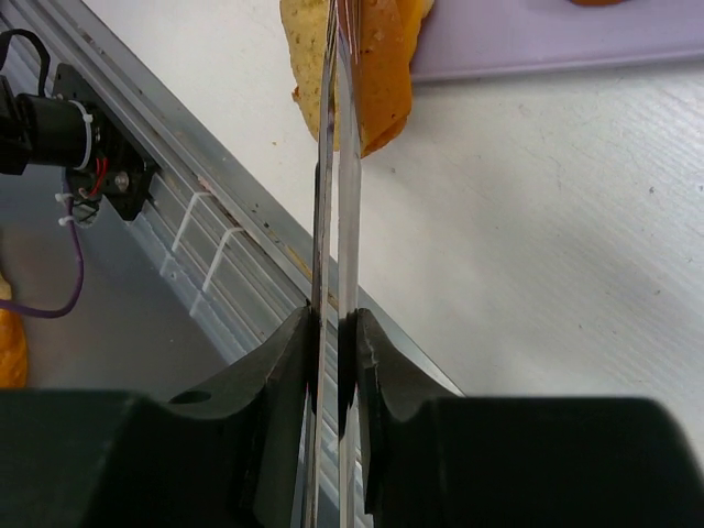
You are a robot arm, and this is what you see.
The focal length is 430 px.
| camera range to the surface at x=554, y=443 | 3 centimetres. |
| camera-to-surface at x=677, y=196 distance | 18 centimetres. |
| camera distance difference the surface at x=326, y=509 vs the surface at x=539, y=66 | 10 centimetres. |
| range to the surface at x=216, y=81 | 33 centimetres. |
